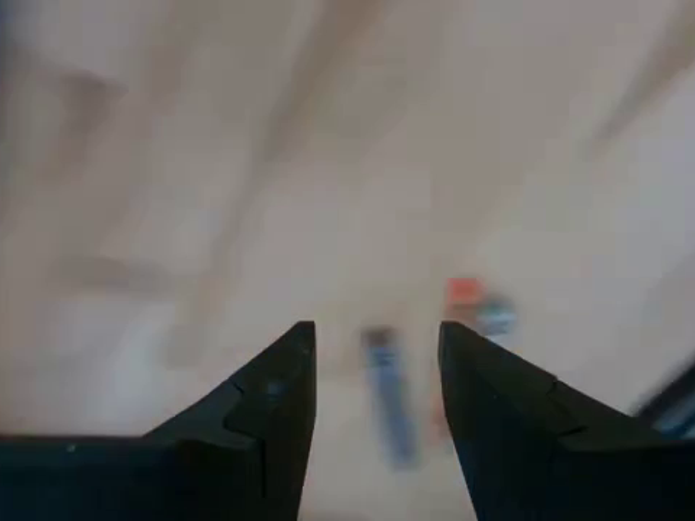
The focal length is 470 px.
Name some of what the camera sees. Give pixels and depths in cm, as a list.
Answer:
- blue crayon (384, 398): 21.8 cm

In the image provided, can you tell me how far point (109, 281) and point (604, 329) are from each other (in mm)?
210

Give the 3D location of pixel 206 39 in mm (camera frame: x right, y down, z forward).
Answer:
(-41, -65, 136)

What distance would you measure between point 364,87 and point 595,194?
0.098 m

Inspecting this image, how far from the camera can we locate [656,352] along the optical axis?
0.225 metres

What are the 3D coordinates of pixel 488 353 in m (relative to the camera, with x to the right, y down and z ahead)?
(0.026, 0.017, 0.086)

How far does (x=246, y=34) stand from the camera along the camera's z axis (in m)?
0.137

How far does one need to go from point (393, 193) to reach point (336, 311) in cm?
5.4

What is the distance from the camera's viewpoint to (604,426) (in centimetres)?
6.1

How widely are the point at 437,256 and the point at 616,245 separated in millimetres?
74

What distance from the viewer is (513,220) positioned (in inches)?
7.05

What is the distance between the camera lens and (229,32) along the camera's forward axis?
0.447 feet

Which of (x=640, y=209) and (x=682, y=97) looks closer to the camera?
(x=682, y=97)

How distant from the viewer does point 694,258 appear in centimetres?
19.9

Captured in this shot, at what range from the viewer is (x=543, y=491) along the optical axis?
63 mm

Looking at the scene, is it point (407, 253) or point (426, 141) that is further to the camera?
point (407, 253)

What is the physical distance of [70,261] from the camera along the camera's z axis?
0.544 ft

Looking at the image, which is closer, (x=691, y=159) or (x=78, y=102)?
(x=78, y=102)
